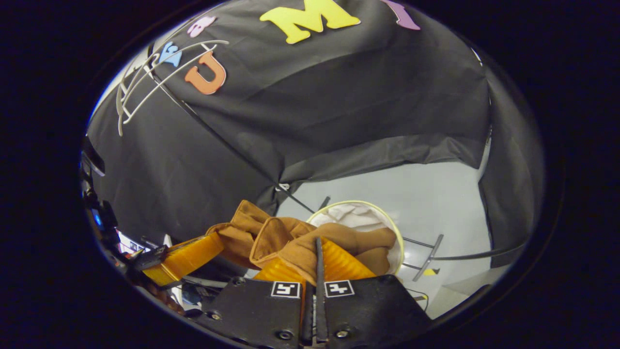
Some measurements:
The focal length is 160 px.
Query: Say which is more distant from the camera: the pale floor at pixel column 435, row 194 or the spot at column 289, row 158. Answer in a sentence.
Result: I think the spot at column 289, row 158.
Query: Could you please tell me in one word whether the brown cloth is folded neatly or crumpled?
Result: Crumpled
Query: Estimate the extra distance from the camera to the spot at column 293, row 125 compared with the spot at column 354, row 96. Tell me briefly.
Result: Estimated 9 inches.
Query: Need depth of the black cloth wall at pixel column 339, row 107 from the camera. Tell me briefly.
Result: Approximately 30 inches.
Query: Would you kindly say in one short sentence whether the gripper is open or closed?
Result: The gripper appears to be closed, with its jaws close together.
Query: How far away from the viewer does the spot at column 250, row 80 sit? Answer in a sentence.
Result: It's roughly 24 inches from the lens.
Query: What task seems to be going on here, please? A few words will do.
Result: Handling a brown cloth item, perhaps moving it to or from a round container
